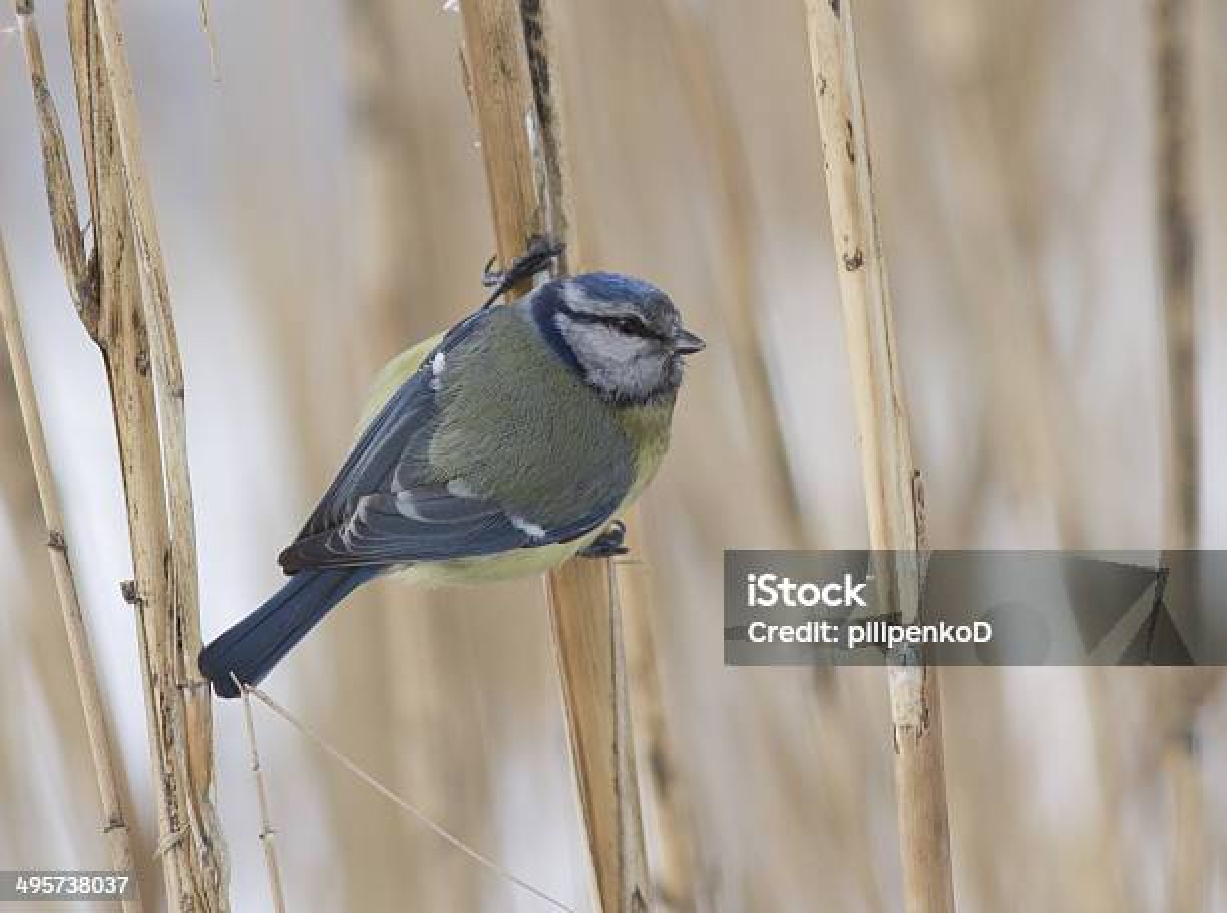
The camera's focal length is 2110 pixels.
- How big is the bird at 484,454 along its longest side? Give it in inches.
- 4.5 in.
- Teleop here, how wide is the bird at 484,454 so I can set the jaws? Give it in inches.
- 2.0 in.
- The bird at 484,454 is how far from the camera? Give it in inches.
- 16.0 in.
